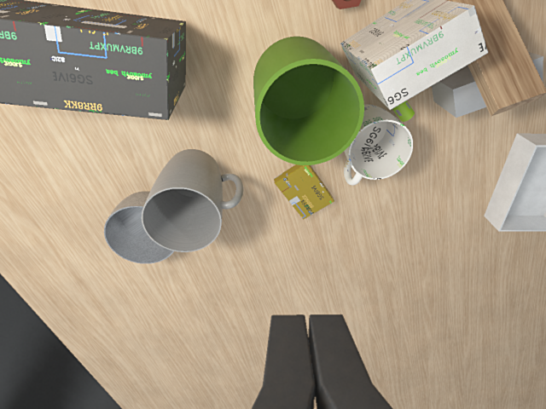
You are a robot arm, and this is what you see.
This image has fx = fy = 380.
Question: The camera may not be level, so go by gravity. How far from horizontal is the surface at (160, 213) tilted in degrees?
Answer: around 88 degrees

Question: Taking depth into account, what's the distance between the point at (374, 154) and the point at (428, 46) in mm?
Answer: around 206 mm

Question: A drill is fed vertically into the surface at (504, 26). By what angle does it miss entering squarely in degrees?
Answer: around 42 degrees

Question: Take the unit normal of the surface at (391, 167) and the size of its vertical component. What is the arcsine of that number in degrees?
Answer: around 1 degree

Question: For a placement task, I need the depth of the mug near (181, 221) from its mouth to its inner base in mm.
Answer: around 121 mm

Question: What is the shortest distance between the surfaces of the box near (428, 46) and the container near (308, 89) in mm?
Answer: around 16 mm

